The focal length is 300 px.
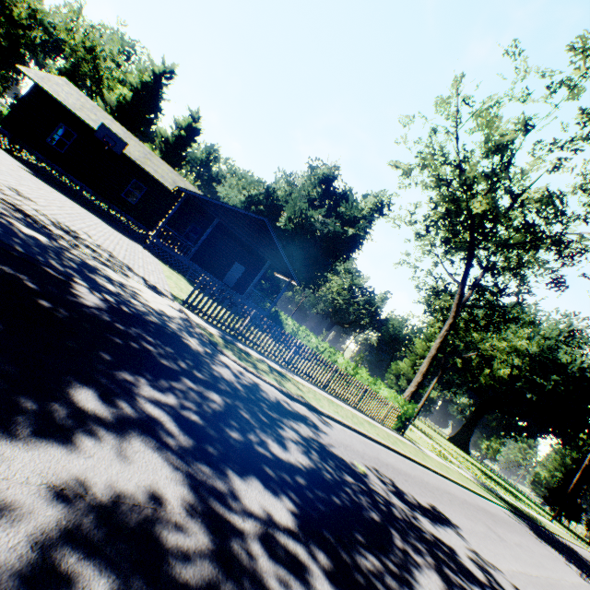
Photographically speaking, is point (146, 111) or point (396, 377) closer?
point (146, 111)

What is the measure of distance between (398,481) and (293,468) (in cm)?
481

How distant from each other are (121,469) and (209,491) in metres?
0.86

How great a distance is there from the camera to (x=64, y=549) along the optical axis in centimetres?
166

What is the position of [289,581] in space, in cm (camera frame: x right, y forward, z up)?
(-4, 247, -240)

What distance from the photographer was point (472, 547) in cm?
661

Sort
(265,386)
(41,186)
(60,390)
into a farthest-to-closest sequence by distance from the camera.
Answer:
(41,186) > (265,386) > (60,390)

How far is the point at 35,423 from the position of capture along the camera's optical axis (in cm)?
226

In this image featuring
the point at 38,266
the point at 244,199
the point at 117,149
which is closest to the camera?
the point at 38,266

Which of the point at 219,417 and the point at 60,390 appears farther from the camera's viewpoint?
the point at 219,417

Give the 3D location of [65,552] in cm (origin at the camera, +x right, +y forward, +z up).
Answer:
(-128, 165, -144)

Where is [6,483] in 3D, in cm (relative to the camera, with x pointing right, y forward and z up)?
(-173, 177, -113)

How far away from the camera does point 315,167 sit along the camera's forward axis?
43.2 metres

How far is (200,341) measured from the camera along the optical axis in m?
7.37

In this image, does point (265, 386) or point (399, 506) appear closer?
point (399, 506)

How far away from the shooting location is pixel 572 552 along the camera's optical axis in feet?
67.1

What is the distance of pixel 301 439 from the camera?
228 inches

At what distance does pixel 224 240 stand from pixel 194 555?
83.0ft

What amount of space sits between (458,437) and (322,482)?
256ft

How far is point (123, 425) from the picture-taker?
9.40 ft

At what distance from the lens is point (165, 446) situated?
2.99 m

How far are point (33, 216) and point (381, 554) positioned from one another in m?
10.9

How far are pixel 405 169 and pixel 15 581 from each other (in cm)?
2869
